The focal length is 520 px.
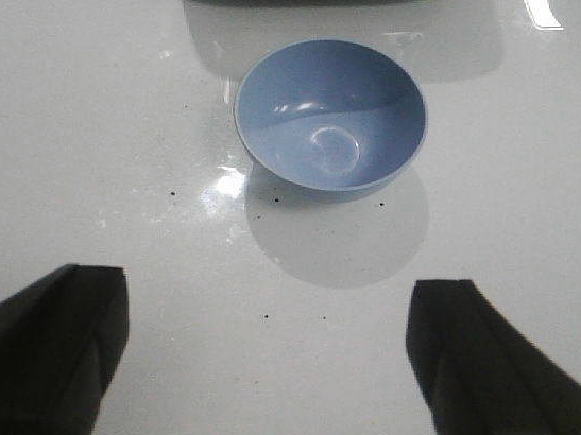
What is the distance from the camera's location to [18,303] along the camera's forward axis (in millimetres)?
89

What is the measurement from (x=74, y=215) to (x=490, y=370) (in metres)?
0.350

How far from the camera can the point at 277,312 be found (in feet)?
1.148

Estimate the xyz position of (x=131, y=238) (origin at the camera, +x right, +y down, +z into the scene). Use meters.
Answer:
(-0.113, 0.015, 0.370)

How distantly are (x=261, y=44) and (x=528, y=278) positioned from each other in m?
0.290

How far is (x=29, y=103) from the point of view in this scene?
42.3 centimetres

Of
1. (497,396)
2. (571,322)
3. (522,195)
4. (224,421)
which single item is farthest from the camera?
(522,195)

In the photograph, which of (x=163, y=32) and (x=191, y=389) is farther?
(x=163, y=32)

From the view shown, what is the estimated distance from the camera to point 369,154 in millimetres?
398

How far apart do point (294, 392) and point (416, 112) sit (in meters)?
0.205

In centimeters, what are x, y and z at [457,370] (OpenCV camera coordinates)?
(2.6, 2.4, 8.5)

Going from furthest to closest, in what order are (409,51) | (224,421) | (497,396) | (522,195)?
(409,51) → (522,195) → (224,421) → (497,396)

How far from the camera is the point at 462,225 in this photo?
384mm

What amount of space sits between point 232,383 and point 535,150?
0.955 feet

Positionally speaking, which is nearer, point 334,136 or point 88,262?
point 88,262

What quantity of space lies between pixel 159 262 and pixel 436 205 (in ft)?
0.673

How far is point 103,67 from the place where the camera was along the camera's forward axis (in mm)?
443

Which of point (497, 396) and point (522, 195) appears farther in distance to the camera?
point (522, 195)

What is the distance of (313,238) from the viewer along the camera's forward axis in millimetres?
375

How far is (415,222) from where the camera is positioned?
0.385 m

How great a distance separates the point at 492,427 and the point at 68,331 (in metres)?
0.067

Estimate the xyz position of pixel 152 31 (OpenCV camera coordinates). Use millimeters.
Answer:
(-126, -170, 465)

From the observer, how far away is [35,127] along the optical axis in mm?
412
